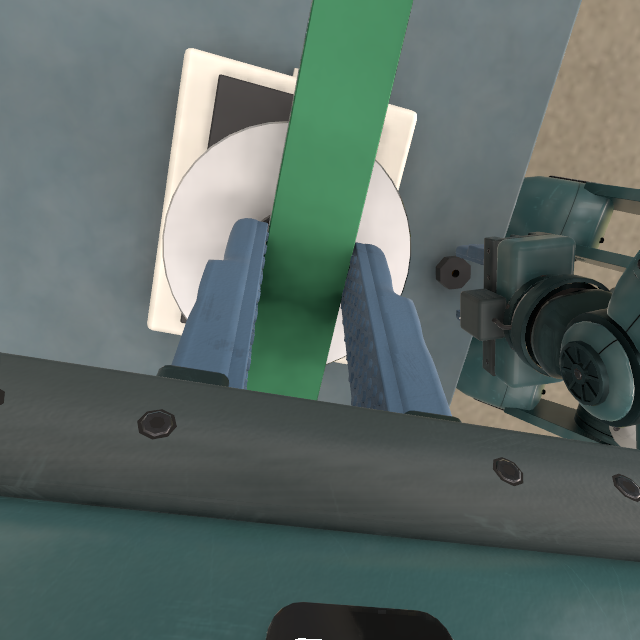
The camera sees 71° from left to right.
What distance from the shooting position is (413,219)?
47.9cm

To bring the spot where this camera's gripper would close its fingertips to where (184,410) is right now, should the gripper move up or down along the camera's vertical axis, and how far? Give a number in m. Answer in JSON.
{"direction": "down", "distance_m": 0.033}

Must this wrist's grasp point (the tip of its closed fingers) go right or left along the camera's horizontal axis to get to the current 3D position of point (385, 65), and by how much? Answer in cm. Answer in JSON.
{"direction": "right", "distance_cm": 2.4}

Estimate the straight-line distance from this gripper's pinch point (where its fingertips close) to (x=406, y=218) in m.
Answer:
0.063

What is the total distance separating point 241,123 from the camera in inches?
14.48

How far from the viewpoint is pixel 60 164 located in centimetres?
42.5

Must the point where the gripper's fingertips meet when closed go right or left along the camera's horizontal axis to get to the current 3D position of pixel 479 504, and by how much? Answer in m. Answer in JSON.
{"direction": "right", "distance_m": 0.026}

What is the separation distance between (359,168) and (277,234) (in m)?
0.032

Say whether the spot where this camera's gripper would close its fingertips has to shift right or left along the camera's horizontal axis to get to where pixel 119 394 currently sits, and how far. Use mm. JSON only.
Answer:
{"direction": "left", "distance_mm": 22}

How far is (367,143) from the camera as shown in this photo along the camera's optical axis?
0.137m

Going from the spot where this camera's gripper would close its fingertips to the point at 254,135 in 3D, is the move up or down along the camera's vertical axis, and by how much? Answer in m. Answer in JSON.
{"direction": "up", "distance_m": 0.052}

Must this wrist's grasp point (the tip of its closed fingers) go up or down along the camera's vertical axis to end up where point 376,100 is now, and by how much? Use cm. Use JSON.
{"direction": "up", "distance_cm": 4.5}

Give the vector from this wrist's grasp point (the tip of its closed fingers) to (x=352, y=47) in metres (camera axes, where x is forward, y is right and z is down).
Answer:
(-0.022, 0.014, -0.058)

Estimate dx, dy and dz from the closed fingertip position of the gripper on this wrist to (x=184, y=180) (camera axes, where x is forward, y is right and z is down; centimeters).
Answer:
(2.7, -4.9, -3.4)

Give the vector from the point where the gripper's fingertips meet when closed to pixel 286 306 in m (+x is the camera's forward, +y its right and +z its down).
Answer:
(-0.003, -0.006, 0.016)

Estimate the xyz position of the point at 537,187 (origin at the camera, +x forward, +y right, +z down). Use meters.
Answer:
(0.672, 0.325, -0.198)

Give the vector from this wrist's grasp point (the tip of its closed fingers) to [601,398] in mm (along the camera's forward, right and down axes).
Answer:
(76, 147, 61)

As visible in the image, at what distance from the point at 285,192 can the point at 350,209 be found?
2.1cm

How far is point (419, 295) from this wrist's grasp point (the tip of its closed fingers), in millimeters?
370

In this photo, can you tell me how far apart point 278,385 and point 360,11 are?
0.382ft
